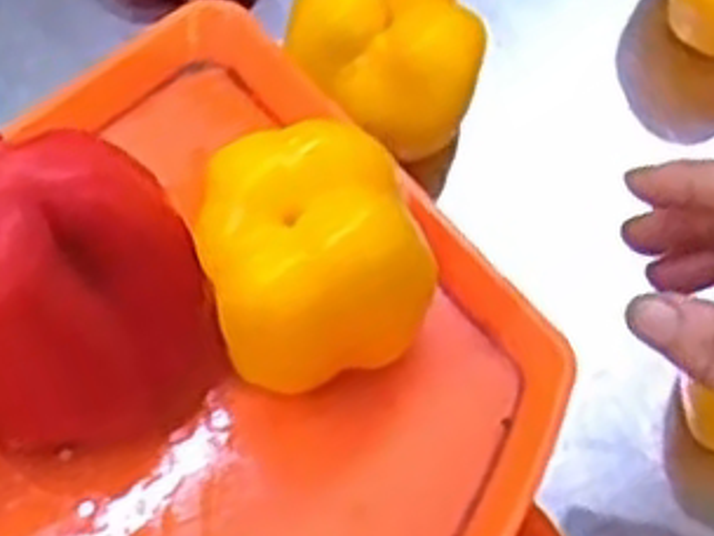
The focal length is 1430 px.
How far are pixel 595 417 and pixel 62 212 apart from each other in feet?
1.343

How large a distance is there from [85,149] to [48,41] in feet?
0.855

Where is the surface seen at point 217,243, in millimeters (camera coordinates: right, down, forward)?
(-39, -7, 400)

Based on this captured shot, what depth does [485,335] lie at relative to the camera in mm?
467

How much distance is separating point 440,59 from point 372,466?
191 mm

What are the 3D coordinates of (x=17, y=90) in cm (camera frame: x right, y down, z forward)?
(-14.6, -7.6, 61.6)

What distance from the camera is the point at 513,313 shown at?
1.519 feet

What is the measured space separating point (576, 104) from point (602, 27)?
0.043 meters

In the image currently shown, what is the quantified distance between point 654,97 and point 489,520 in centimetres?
30.2

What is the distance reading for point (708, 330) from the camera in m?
0.400

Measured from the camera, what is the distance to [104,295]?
39.3 cm

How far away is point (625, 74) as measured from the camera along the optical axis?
0.701 meters

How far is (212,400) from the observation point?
45.2 cm

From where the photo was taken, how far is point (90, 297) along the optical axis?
0.387m

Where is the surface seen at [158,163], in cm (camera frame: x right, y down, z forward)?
(-6.8, -3.6, 48.7)

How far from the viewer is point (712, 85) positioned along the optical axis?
675 millimetres

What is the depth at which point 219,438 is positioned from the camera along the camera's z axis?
44.7 cm
